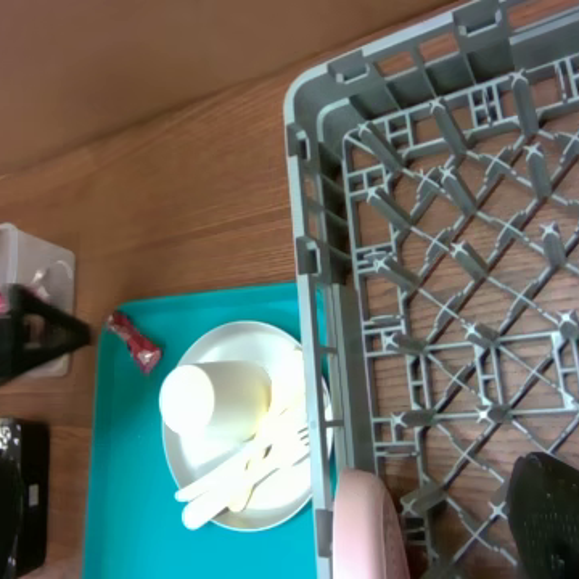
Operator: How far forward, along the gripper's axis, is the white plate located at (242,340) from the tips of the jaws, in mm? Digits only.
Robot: 367
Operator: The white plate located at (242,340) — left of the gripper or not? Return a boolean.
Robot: true
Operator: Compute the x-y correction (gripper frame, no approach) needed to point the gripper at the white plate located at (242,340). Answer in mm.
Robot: left: 24; down: 185
